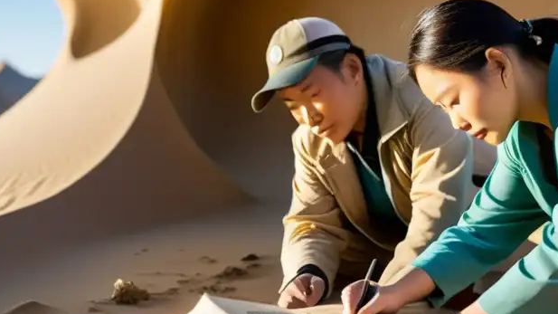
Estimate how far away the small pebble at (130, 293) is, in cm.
271.9
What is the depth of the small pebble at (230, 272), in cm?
316.2
